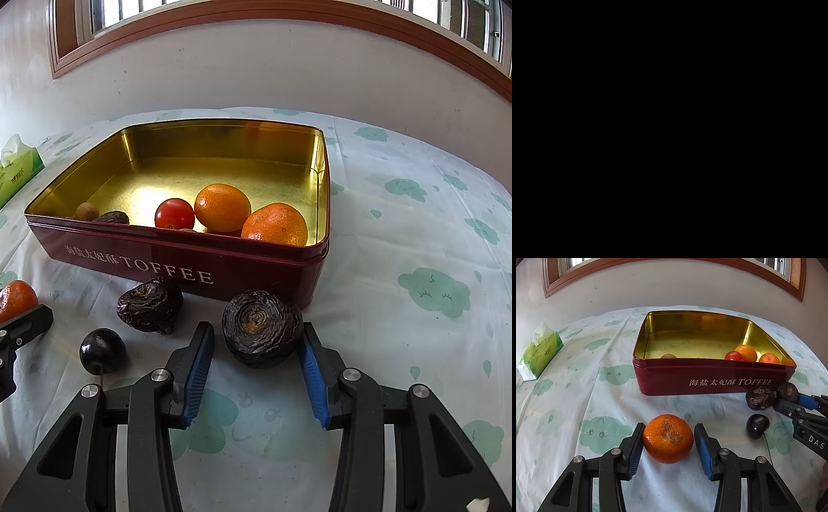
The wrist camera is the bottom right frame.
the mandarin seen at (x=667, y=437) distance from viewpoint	91 millimeters
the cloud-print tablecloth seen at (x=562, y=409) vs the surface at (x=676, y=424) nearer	The surface at (x=676, y=424)
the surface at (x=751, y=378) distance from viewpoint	141 millimeters
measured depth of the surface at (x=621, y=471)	59 millimeters
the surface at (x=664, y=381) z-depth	141 millimeters
